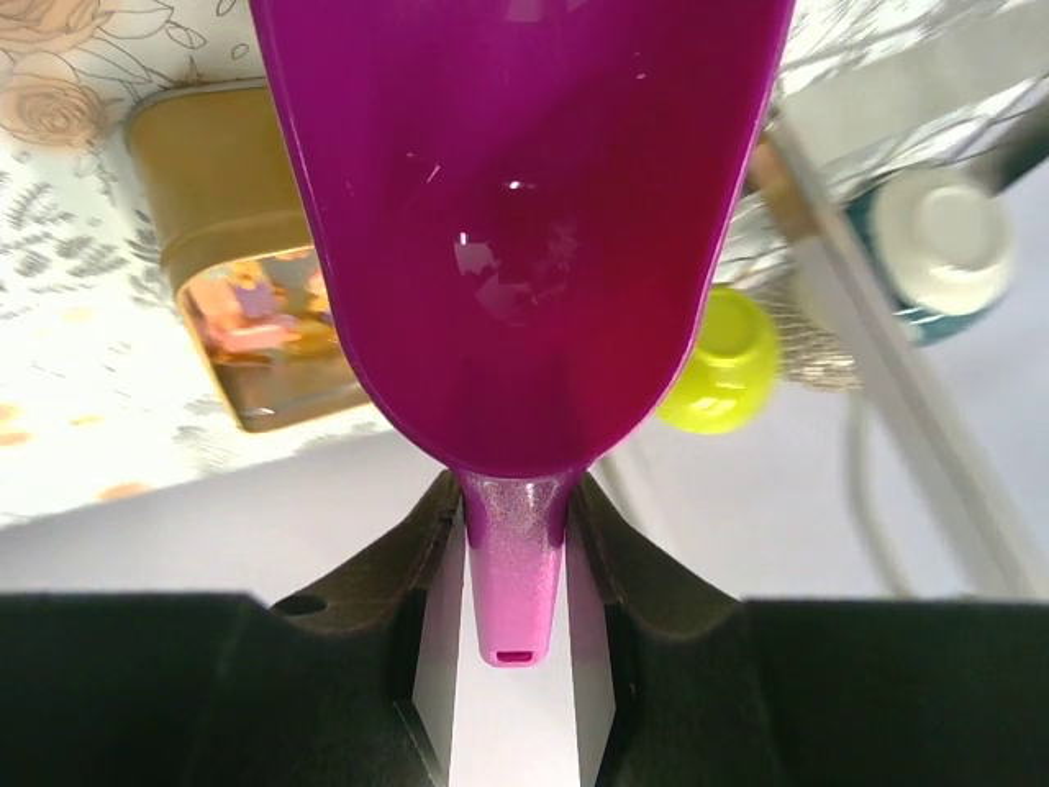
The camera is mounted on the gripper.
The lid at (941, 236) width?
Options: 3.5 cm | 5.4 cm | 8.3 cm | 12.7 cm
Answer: 8.3 cm
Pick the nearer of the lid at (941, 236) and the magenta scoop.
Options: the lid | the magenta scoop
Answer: the magenta scoop
